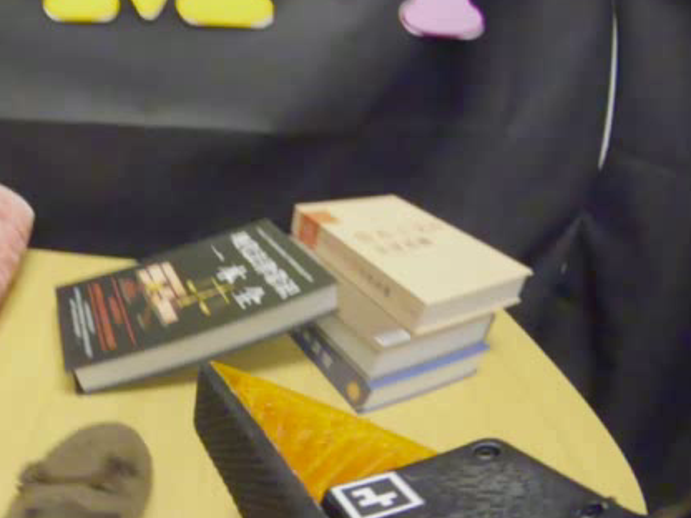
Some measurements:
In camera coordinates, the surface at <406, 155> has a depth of 90.5 cm.
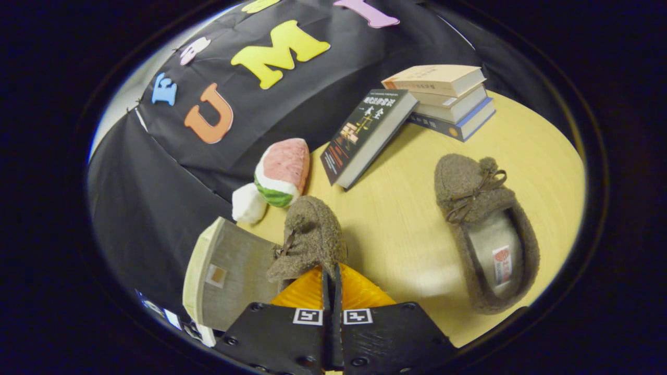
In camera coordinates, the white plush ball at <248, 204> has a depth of 50.2 cm.
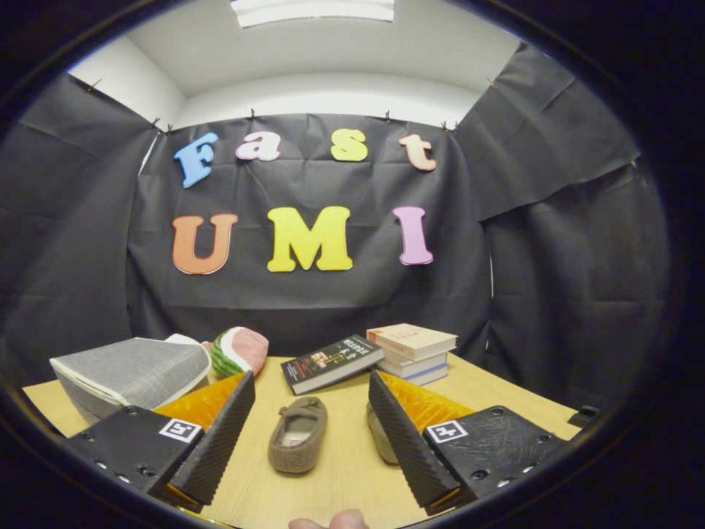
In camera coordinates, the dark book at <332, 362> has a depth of 55.9 cm.
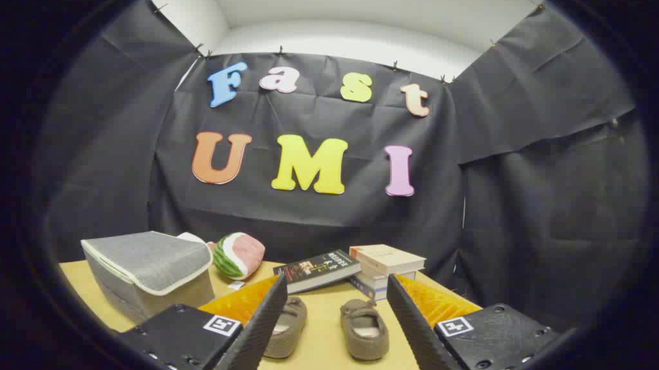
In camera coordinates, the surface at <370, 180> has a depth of 101.8 cm.
